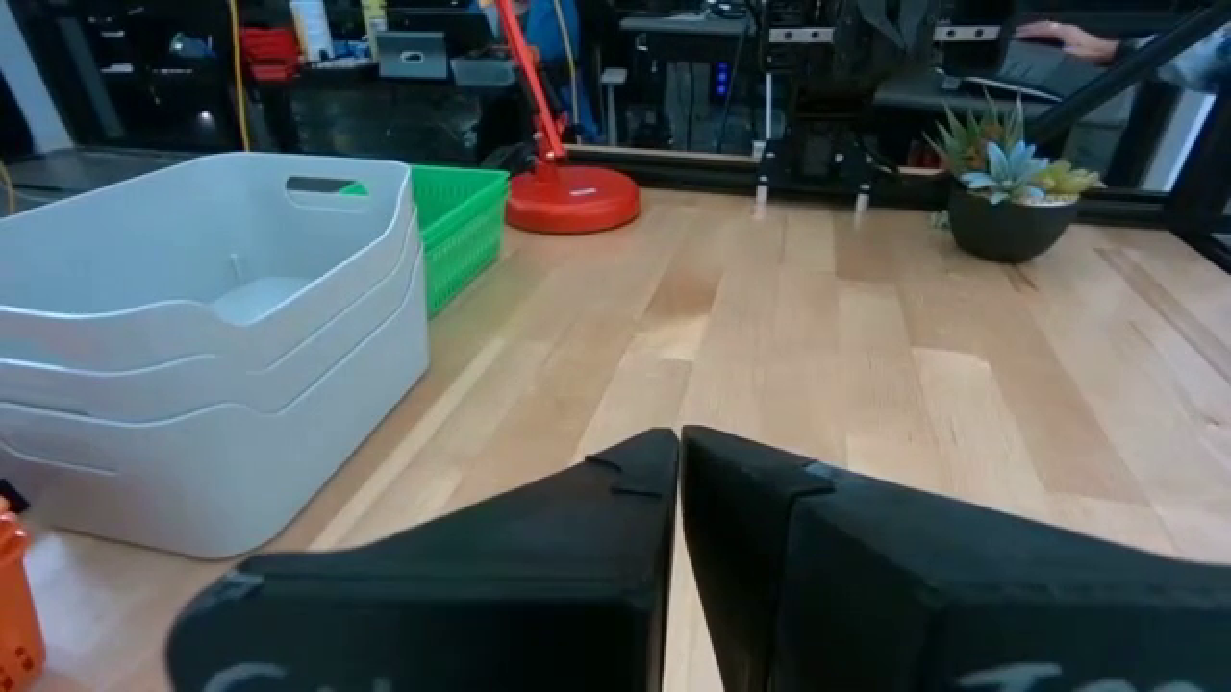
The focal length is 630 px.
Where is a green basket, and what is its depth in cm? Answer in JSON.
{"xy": [454, 239], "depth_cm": 46.5}
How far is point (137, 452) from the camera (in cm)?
23.2
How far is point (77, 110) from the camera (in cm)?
361.7
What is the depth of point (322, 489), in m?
0.31
